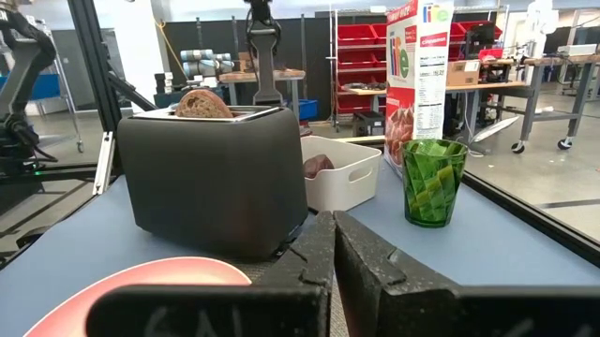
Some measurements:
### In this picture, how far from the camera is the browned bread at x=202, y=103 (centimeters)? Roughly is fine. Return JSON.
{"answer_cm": 35}

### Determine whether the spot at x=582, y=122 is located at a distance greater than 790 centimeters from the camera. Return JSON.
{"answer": false}

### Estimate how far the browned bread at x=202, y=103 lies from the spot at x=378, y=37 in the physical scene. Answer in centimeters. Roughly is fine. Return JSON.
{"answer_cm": 429}

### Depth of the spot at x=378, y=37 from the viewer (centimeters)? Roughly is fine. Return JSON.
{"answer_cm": 410}

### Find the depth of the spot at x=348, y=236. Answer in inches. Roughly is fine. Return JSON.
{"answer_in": 3}

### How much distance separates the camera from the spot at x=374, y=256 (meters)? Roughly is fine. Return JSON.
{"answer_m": 0.07}

